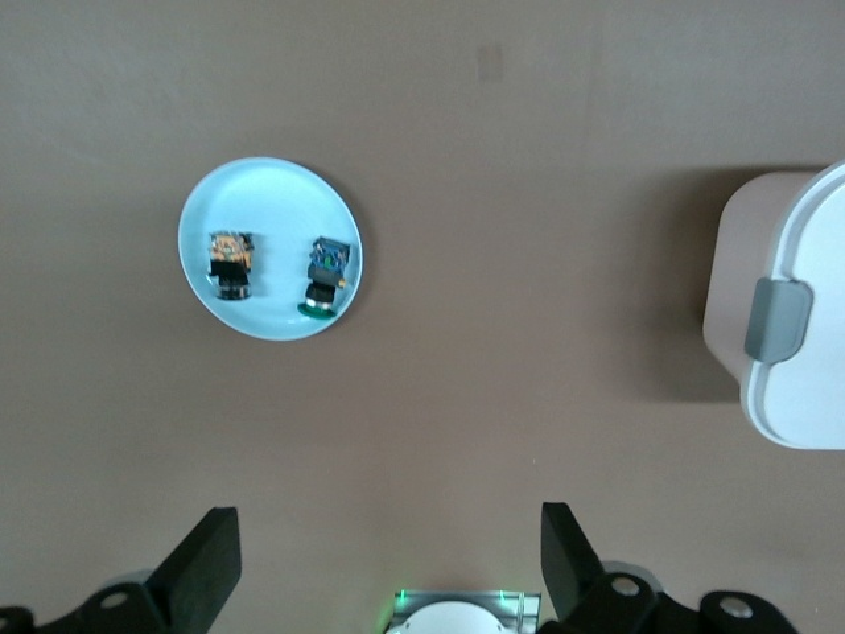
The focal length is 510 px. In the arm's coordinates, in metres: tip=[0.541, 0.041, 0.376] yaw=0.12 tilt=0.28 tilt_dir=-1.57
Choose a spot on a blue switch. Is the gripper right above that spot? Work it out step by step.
Blue switch: pixel (324, 278)
Going straight down, the gripper lands at: (429, 249)
Gap right in the picture ≈ -0.103 m
Gap up in the picture ≈ -0.020 m
Picture right, in the arm's axes = (cos(yaw), sin(yaw)) = (cos(0.12), sin(0.12)) = (0.993, 0.120)
Picture up, in the arm's axes = (-sin(yaw), cos(yaw)) = (-0.120, 0.993)
Move = gap right · picture right + gap up · picture up = -0.103 · (0.993, 0.120) + (-0.020) · (-0.120, 0.993) = (-0.100, -0.032) m
New position = tip + move = (0.541, 0.041) + (-0.100, -0.032) = (0.441, 0.009) m
Length of the move = √((-0.100)² + (-0.032)²) = 0.105 m
Lined up (within 0.02 m)? 0.105 ≥ 0.02, so no
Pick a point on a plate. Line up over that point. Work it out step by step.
Plate: pixel (271, 198)
Going straight down, the gripper lands at: (429, 249)
Gap right in the picture ≈ -0.157 m
Gap up in the picture ≈ 0.054 m
Picture right, in the arm's axes = (cos(yaw), sin(yaw)) = (cos(0.12), sin(0.12)) = (0.993, 0.120)
Picture up, in the arm's axes = (-sin(yaw), cos(yaw)) = (-0.120, 0.993)
Move = gap right · picture right + gap up · picture up = -0.157 · (0.993, 0.120) + 0.054 · (-0.120, 0.993) = (-0.162, 0.035) m
New position = tip + move = (0.541, 0.041) + (-0.162, 0.035) = (0.379, 0.076) m
Length of the move = √((-0.162)² + 0.035²) = 0.166 m
Lined up already (within 0.02 m)? 0.166 ≥ 0.02, so no
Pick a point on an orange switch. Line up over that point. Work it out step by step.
Orange switch: pixel (234, 263)
Going straight down, the gripper lands at: (429, 249)
Gap right in the picture ≈ -0.192 m
Gap up in the picture ≈ -0.005 m
Picture right, in the arm's axes = (cos(yaw), sin(yaw)) = (cos(0.12), sin(0.12)) = (0.993, 0.120)
Picture up, in the arm's axes = (-sin(yaw), cos(yaw)) = (-0.120, 0.993)
Move = gap right · picture right + gap up · picture up = -0.192 · (0.993, 0.120) + (-0.005) · (-0.120, 0.993) = (-0.190, -0.028) m
New position = tip + move = (0.541, 0.041) + (-0.190, -0.028) = (0.351, 0.013) m
Length of the move = √((-0.190)² + (-0.028)²) = 0.192 m
Lined up already (within 0.02 m)? 0.192 ≥ 0.02, so no
